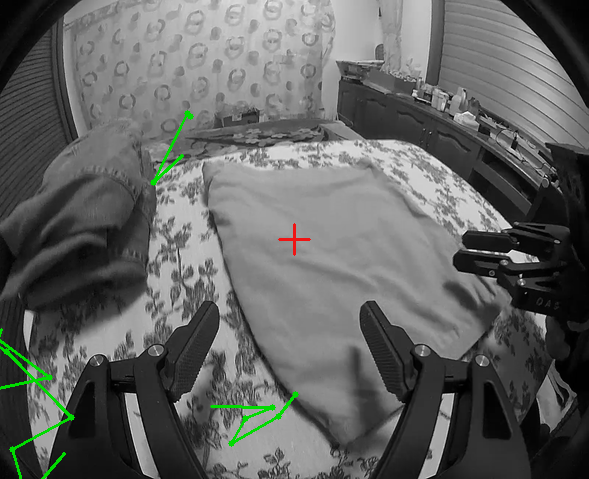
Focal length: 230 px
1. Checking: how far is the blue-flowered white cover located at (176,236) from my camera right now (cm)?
In camera coordinates, the blue-flowered white cover located at (176,236) has a depth of 20.3 centimeters.
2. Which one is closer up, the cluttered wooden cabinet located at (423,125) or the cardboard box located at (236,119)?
Of the cluttered wooden cabinet located at (423,125) and the cardboard box located at (236,119), the one in front from the camera's view is the cluttered wooden cabinet.
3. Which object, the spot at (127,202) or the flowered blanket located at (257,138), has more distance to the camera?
Seen from the camera, of the spot at (127,202) and the flowered blanket located at (257,138) the further one is the flowered blanket located at (257,138).
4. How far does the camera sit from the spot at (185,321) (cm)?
The depth of the spot at (185,321) is 14.6 centimeters.
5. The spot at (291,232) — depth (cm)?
The camera sees the spot at (291,232) at a depth of 20.4 centimeters.
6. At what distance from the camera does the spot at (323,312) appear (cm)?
The depth of the spot at (323,312) is 14.8 centimeters.
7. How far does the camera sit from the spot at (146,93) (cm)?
The range from the camera to the spot at (146,93) is 122.7 centimeters.
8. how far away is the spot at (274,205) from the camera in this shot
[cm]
The depth of the spot at (274,205) is 23.2 centimeters.
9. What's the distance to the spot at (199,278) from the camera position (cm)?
From where the picture was taken, the spot at (199,278) is about 17.3 centimeters away.
